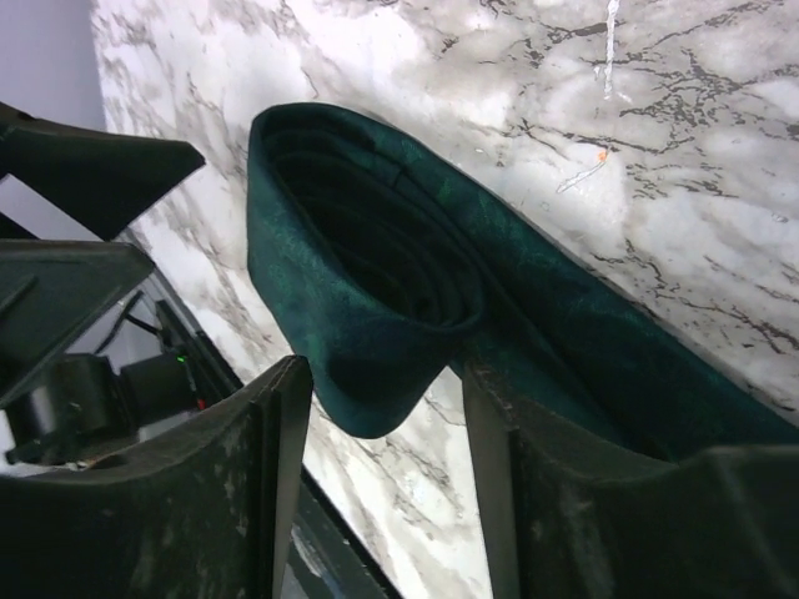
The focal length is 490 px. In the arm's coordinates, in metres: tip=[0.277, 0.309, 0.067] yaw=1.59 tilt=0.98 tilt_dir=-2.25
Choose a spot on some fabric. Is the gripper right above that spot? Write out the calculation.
Fabric: at (395, 273)
Where the gripper would land: (384, 367)
Error right in the picture ≈ -0.027 m, after correcting for the viewing angle (in raw pixels, the point is right of the landing spot)
Error up in the picture ≈ 0.020 m
Picture right, in the arm's axes = (cos(yaw), sin(yaw)) = (cos(1.59), sin(1.59)) = (-0.019, 1.000)
Picture up, in the arm's axes = (-sin(yaw), cos(yaw)) = (-1.000, -0.019)
Move = error right × picture right + error up × picture up = -0.027 × (-0.019, 1.000) + 0.020 × (-1.000, -0.019) = (-0.019, -0.027) m
Goal = tip + move = (0.277, 0.309) + (-0.019, -0.027) = (0.258, 0.282) m
Distance to move = √((-0.019)² + (-0.027)²) = 0.033 m
Lined up (within 0.02 m)? 0.033 ≥ 0.02, so no
